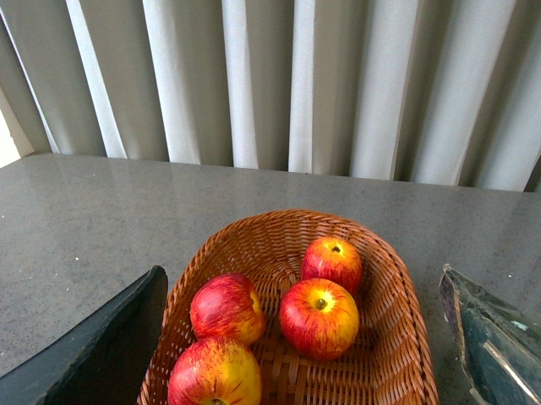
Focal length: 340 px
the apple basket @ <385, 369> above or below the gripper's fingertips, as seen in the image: below
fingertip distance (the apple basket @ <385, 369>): 25.9 cm
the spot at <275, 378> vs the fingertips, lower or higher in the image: lower
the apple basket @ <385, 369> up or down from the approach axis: down
